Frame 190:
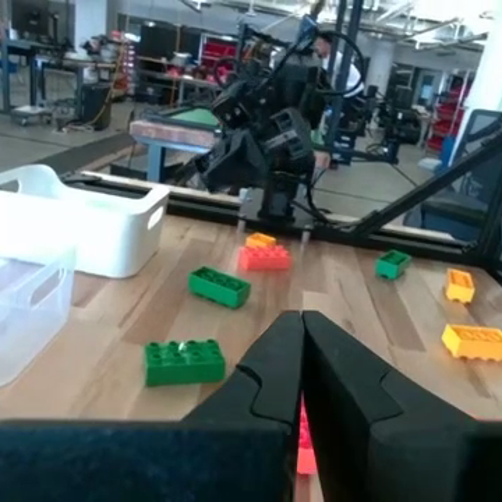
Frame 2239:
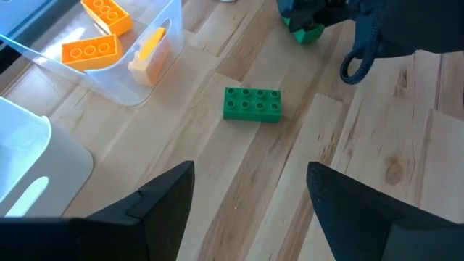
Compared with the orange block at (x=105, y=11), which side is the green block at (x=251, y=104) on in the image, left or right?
right
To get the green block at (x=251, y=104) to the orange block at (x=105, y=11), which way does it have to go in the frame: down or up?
up
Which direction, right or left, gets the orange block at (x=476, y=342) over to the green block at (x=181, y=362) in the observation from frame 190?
left
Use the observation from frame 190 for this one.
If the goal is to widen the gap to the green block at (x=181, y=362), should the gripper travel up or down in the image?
up
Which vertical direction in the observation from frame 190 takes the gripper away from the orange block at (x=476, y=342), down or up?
up
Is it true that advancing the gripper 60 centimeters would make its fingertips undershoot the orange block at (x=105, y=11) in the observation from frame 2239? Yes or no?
no
